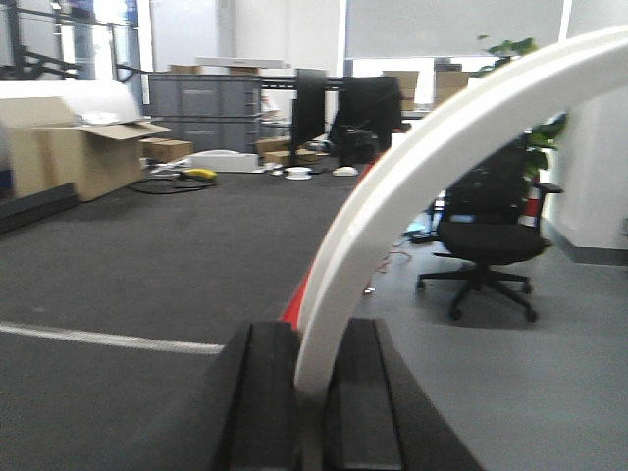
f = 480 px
Measured in 3D, the distance from the PVC pipe at 412,187 to the spot at pixel 514,285 is 9.3 feet.
In this image, the depth of the PVC pipe at 412,187 is roughly 0.3 feet.
The distance between the lens and the spot at pixel 550,416 is 5.5 feet.
Relative to the camera, the spot at pixel 191,156 sits at a depth of 7.0 feet.
In camera coordinates, the spot at pixel 514,285 has a depth of 8.8 feet.
